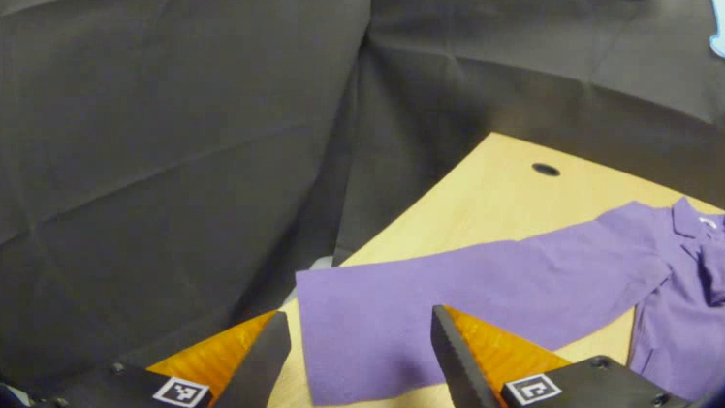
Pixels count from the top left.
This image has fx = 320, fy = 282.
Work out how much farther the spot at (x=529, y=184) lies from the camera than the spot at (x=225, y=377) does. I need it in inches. 15.7 inches
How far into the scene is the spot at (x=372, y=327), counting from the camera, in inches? 9.4 inches
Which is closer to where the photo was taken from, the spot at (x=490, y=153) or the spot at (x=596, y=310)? The spot at (x=596, y=310)
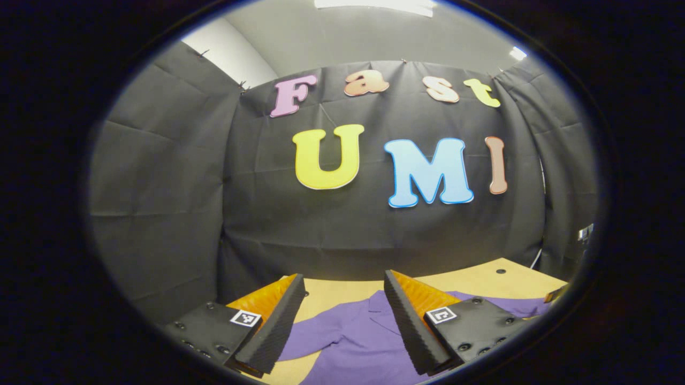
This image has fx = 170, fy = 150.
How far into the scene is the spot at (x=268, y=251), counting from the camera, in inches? 30.4 inches
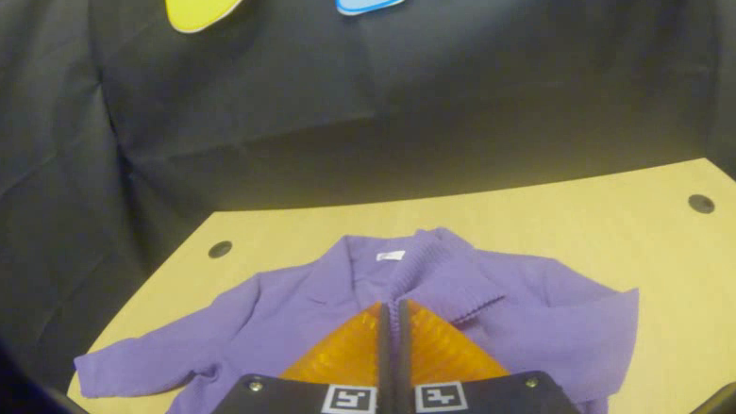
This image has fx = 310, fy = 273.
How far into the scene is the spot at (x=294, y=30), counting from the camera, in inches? 15.2 inches
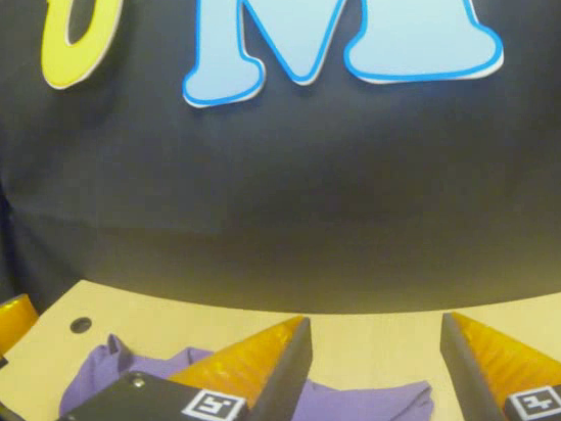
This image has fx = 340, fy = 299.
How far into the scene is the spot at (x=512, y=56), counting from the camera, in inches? 8.5 inches
